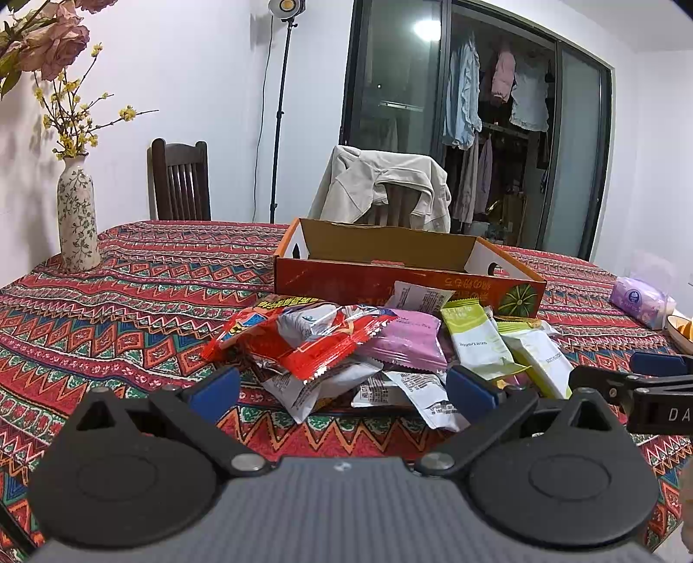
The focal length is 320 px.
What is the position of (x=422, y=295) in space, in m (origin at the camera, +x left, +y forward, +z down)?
(-0.076, 0.311, 0.007)

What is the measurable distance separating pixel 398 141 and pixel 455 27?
1308 millimetres

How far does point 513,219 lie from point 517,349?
4096mm

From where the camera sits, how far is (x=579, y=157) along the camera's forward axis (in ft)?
6.640

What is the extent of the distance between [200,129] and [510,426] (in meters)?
1.347

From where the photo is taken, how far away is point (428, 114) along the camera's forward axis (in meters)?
1.955

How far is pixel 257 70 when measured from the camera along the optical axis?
1.531 m

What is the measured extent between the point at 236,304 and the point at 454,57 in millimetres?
2977

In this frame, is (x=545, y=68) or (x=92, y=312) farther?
(x=545, y=68)

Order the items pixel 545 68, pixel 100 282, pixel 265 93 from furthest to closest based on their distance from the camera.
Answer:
pixel 545 68
pixel 265 93
pixel 100 282

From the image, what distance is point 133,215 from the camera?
2.413 feet

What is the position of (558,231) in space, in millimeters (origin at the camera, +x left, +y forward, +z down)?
(-1833, 2294, -481)

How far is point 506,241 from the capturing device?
378.6 centimetres

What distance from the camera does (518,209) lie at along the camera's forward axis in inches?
143.07

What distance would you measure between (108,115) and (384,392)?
816 millimetres

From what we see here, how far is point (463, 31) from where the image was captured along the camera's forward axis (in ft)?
6.517

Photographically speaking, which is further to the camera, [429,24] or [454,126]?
[454,126]

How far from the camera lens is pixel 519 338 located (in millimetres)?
256

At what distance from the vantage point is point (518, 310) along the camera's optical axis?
359mm

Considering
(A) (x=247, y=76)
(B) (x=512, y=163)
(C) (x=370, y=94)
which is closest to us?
(A) (x=247, y=76)

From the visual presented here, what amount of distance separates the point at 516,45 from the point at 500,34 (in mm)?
232

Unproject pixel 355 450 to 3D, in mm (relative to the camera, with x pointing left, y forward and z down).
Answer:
(-7, 193, 106)

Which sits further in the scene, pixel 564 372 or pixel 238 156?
pixel 238 156
